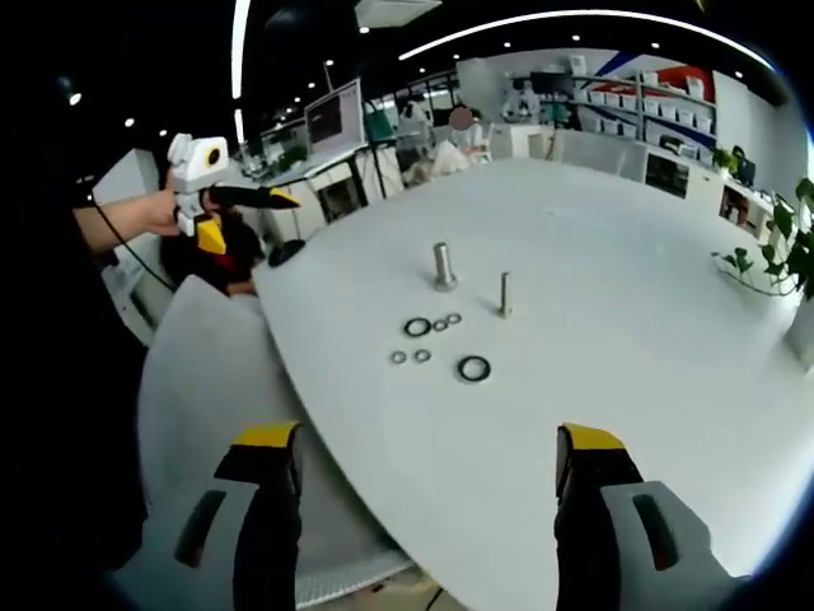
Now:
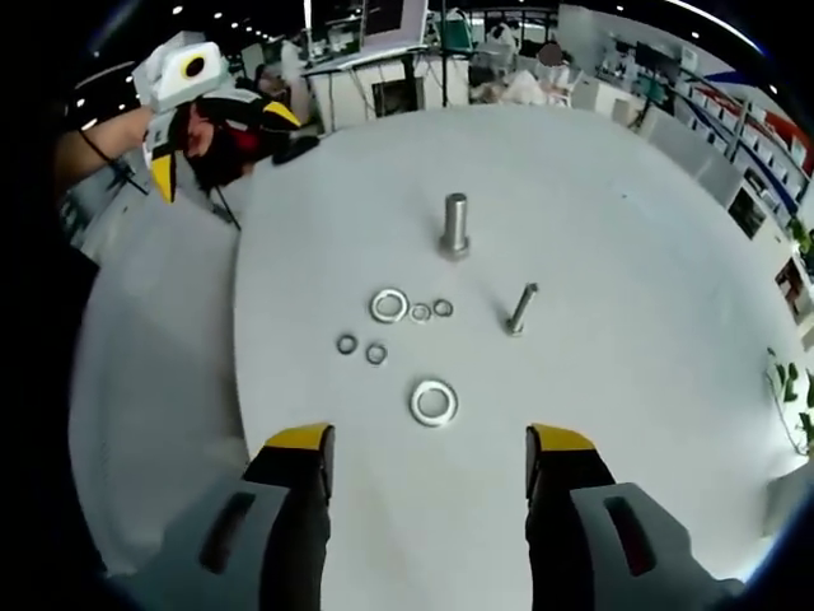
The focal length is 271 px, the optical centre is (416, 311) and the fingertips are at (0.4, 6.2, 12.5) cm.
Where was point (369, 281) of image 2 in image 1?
[396, 319]
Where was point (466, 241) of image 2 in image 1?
[453, 276]
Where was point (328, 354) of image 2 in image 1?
[387, 367]
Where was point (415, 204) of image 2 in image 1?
[405, 263]
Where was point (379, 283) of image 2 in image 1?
[403, 318]
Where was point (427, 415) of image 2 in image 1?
[471, 377]
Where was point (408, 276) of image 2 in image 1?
[422, 308]
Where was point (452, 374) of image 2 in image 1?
[479, 351]
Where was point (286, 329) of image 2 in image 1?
[344, 364]
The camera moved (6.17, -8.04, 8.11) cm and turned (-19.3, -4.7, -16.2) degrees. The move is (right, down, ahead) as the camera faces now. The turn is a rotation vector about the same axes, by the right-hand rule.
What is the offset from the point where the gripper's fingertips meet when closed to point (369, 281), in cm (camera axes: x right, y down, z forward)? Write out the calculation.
In image 1: (396, 319)
Lens distortion: small
With the camera's turn undone = (396, 319) rotated by (19.3, 4.7, 16.2) degrees = (430, 223)
Disparity in x = 430 - 369 = 61 px
Pixels from centre = 430 - 416 = 14 px
Depth = (focal length × move right - pixels from centre × move ahead) / disparity = (271 × 6.17 - 14 × 8.11) / 61 = (1672.07 - 113.54) / 61 = 1558.53 / 61 = 25.5 cm
Right of the camera = (x - centre x) × depth / focal length = (369 - 416) × 25.5 / 271 = -4.4 cm
Down from the camera = (y - centre y) × depth / focal length = (281 - 311) × 25.5 / 271 = -2.8 cm
From the fingertips = (right, down, depth) - fingertips = (-4.4, -2.8, 25.5) - (0.4, 6.2, 12.5) = (-4.8, -9.0, 13.0) cm
If I closed now, would that point be between the fingertips? no
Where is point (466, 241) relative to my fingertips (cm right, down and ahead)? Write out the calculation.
In image 1: (453, 276)
Lens distortion: small
With the camera's turn undone = (453, 276) rotated by (19.3, 4.7, 16.2) degrees = (504, 192)
Disparity in y = 192 - 241 = -49 px
Pixels from centre = 192 - 311 = -119 px
Depth = (focal length × move down - pixels from centre × move ahead) / disparity = (271 × (-8.04) - (-119) × 8.11) / (-49) = (-2178.84 - (-965.09)) / (-49) = -1213.75 / (-49) = 24.8 cm
Right of the camera ≈ 4.7 cm
Down from the camera ≈ -6.7 cm
From the fingertips = (right, down, depth) - fingertips = (4.7, -6.7, 24.8) - (0.4, 6.2, 12.5) = (4.3, -12.9, 12.3) cm
If I closed now, would that point be between the fingertips? no
